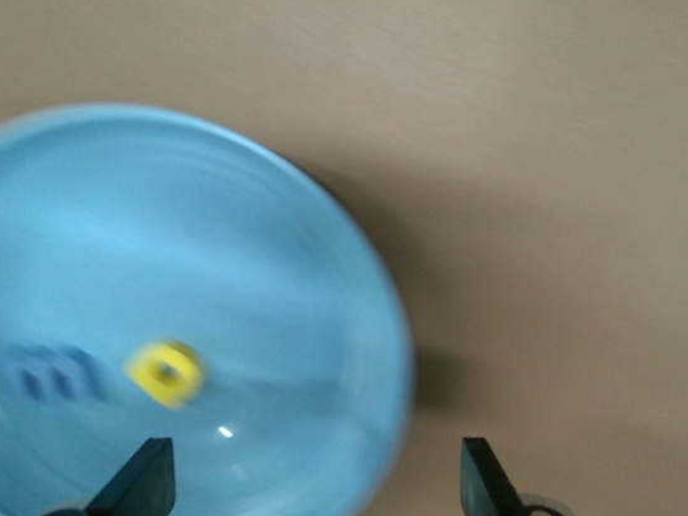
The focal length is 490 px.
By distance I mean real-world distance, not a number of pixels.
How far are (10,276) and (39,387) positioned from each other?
1.97 inches

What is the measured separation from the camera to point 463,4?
0.173 meters

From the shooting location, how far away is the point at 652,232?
0.628ft

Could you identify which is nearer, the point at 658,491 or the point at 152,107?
the point at 152,107

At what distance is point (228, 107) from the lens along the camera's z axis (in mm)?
186

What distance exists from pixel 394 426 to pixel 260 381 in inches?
2.33

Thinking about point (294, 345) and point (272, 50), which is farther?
point (294, 345)

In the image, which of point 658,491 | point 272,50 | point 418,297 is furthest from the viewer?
point 658,491

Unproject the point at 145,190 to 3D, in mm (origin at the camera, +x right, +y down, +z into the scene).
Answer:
(-76, -26, 187)

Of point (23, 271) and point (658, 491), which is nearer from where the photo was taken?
point (23, 271)

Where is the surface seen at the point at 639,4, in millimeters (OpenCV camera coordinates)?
(105, -90, 171)

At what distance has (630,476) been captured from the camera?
0.723ft

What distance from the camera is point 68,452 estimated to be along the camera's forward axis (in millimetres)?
219

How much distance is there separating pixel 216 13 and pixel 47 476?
0.209 meters

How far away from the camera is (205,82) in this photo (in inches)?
7.22

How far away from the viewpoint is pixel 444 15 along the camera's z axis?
174 mm

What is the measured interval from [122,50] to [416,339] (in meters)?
0.161

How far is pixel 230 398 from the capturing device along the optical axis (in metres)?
0.210

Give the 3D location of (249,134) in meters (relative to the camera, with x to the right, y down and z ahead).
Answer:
(-0.036, -0.047, 0.188)

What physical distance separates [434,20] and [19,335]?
8.19 inches

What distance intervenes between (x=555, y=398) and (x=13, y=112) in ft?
0.824

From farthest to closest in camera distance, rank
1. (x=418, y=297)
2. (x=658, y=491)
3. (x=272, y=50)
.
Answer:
1. (x=658, y=491)
2. (x=418, y=297)
3. (x=272, y=50)

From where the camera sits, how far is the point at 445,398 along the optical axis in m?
0.213
